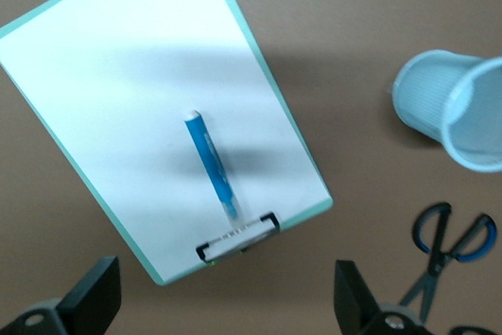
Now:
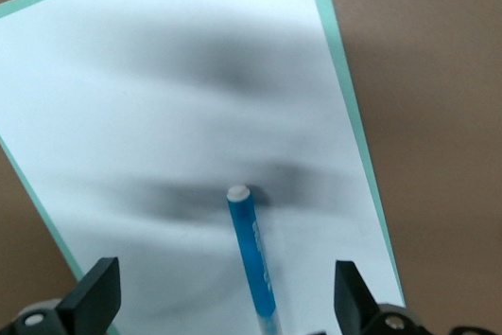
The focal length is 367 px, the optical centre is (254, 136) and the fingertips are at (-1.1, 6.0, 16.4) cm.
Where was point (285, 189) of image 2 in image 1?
[222, 110]
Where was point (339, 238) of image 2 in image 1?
[267, 140]
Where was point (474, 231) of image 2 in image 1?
[357, 120]
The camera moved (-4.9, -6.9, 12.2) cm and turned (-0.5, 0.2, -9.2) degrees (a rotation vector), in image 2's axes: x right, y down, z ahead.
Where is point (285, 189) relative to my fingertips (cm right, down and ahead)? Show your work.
Match in image 1: (222, 110)
Lens distortion: small
With the camera's turn undone = (222, 110) rotated by (0.5, -0.2, 9.2) degrees = (226, 102)
Shift in y = 102 − 189 = -87 px
Pixels from centre = 102 − 136 = -34 px
Depth = (focal length × move down − pixels from centre × move ahead) ÷ shift = (367 × (-6.9) − (-34) × 12.2) ÷ (-87) = (-2532.3 − (-414.8)) ÷ (-87) = -2117.5 ÷ (-87) = 24.3 cm
Right of the camera = (x − centre x) × depth ÷ focal length = (285 − 254) × 24.3 ÷ 367 = 2.1 cm
Down from the camera = (y − centre y) × depth ÷ focal length = (189 − 136) × 24.3 ÷ 367 = 3.5 cm
From the fingertips = (right, down, depth) − fingertips = (2.1, 3.5, 24.3) − (-1.1, 6.0, 16.4) = (3.2, -2.5, 7.9) cm
Between the fingers? no
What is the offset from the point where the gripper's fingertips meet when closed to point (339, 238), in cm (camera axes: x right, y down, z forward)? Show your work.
Match in image 1: (267, 140)
Lens distortion: small
With the camera's turn undone = (267, 140) rotated by (0.5, -0.2, 9.2) degrees = (265, 139)
Shift in y = 139 − 238 = -99 px
Pixels from centre = 139 − 136 = 3 px
Depth = (focal length × move down − pixels from centre × move ahead) ÷ shift = (367 × (-6.9) − 3 × 12.2) ÷ (-99) = (-2532.3 − 36.6) ÷ (-99) = -2568.9 ÷ (-99) = 25.9 cm
Right of the camera = (x − centre x) × depth ÷ focal length = (339 − 254) × 25.9 ÷ 367 = 6.0 cm
Down from the camera = (y − centre y) × depth ÷ focal length = (238 − 136) × 25.9 ÷ 367 = 7.2 cm
From the fingertips = (right, down, depth) − fingertips = (6.0, 7.2, 25.9) − (-1.1, 6.0, 16.4) = (7.1, 1.2, 9.5) cm
Between the fingers? no
